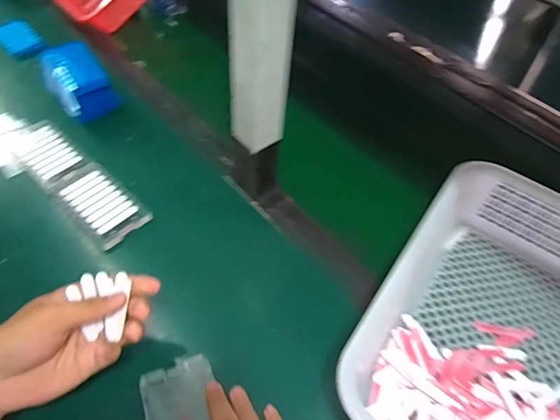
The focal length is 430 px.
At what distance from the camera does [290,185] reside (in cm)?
79.4

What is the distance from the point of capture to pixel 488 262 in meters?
0.53

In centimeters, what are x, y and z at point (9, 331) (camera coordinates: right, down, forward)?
(-21.3, 9.5, 34.5)

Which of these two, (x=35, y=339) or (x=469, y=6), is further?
(x=469, y=6)

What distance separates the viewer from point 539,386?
0.44 metres

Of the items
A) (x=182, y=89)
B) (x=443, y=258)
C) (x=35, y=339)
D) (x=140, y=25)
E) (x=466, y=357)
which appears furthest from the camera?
(x=140, y=25)

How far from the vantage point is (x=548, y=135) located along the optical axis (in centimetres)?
71.2

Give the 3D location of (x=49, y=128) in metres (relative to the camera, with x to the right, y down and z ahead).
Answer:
(-0.326, -0.117, 0.608)

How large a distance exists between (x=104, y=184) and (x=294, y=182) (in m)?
0.34

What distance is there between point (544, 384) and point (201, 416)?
34.6 centimetres

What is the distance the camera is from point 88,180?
566 millimetres

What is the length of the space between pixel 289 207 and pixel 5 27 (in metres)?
0.64

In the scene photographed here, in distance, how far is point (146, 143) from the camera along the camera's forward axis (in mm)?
620

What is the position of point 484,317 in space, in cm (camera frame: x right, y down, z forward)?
(23.3, 12.1, 48.6)

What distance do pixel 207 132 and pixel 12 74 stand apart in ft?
1.11

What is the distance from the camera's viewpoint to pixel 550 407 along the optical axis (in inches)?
16.77

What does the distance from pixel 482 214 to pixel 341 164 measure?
308mm

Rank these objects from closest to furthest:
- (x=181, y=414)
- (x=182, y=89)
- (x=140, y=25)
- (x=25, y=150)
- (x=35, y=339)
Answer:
(x=35, y=339), (x=181, y=414), (x=25, y=150), (x=182, y=89), (x=140, y=25)

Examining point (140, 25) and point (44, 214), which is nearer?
point (44, 214)

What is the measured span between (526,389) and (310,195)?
0.46 m

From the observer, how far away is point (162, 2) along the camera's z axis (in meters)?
0.83

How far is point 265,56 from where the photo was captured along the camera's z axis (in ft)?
1.30

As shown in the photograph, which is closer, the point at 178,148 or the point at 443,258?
the point at 443,258
